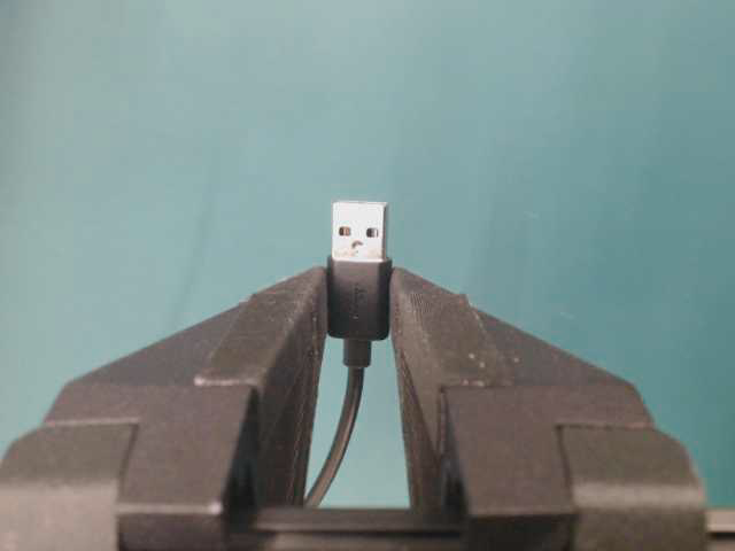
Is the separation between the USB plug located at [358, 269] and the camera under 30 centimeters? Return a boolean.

true

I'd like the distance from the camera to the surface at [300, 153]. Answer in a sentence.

The camera is 25.4 centimeters from the surface at [300, 153].

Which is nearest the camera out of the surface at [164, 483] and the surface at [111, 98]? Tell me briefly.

Closer: the surface at [164, 483]

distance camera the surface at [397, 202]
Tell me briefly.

About 26.3 centimeters.

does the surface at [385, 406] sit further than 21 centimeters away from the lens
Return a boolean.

true

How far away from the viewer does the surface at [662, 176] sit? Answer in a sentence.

It's 28.6 centimeters away.

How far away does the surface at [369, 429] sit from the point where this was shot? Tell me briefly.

Roughly 27.0 centimeters from the viewpoint.

